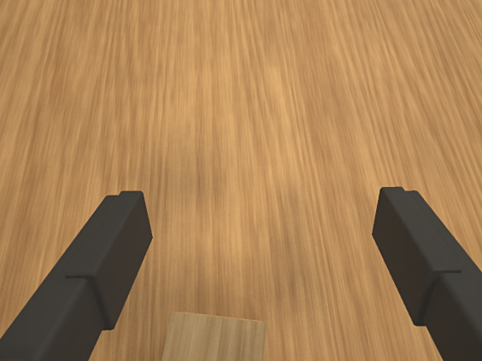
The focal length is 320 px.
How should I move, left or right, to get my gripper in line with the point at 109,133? The answer is left.
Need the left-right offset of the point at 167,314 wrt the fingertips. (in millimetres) 55 mm to the left, roughly.
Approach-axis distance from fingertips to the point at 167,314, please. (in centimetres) Roughly 3.2 cm ahead of the tips.
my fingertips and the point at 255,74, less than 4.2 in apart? no
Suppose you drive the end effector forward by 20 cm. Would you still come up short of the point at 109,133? no
